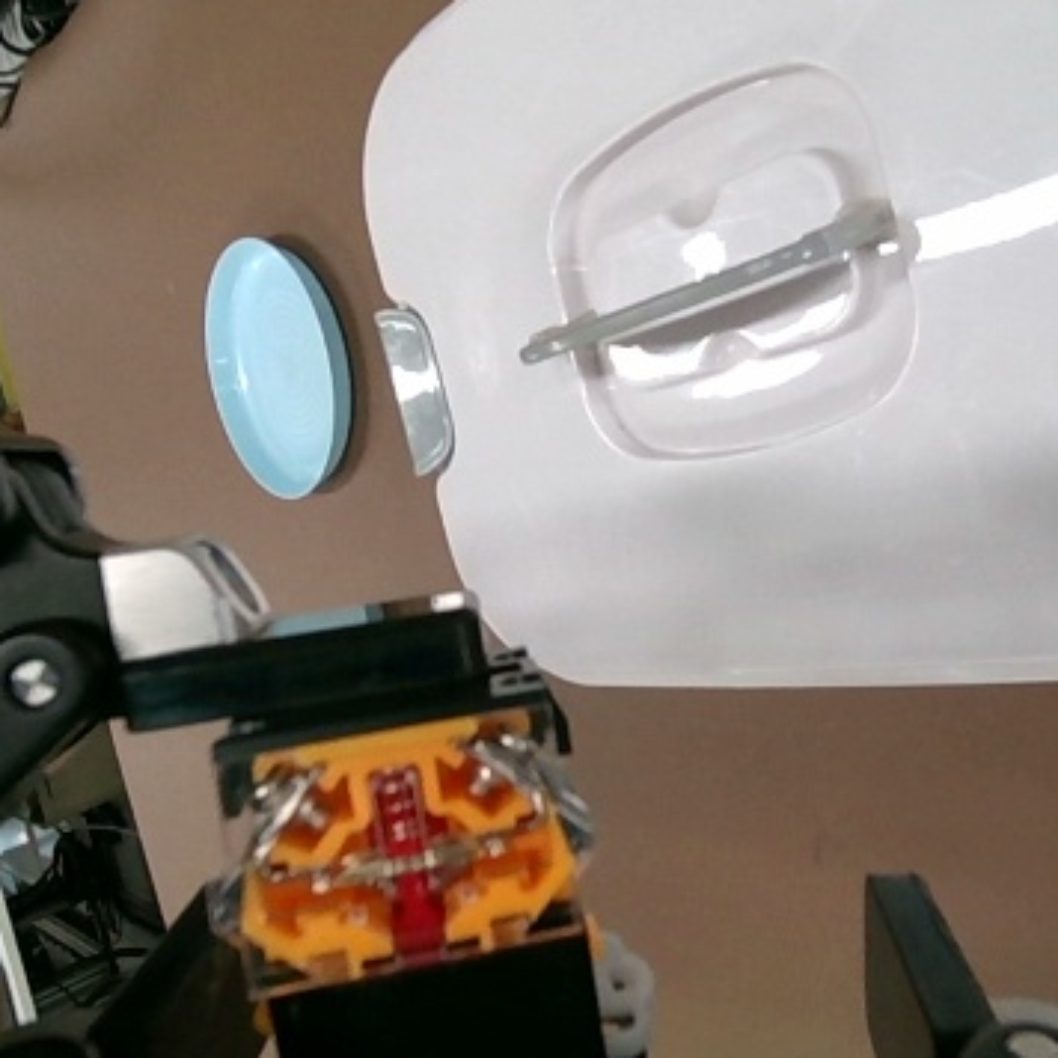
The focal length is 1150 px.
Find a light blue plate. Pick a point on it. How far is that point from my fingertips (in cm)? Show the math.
Where the fingertips would meet: at (564, 908), depth ≈ 16.4 cm
Light blue plate: at (271, 328), depth ≈ 81.3 cm
Ahead = object depth - fingertip depth = 81.3 - 16.4 = 64.9 cm
Right of the fingertips ≈ -25.0 cm
Down from the fingertips ≈ -17.4 cm
Total distance = √(ahead² + right² + down²) = √(64.9² + (-25.0)² + (-17.4)²) = 71.7 cm
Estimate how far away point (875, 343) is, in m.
0.290
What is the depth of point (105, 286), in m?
1.048
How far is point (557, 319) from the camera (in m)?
0.374
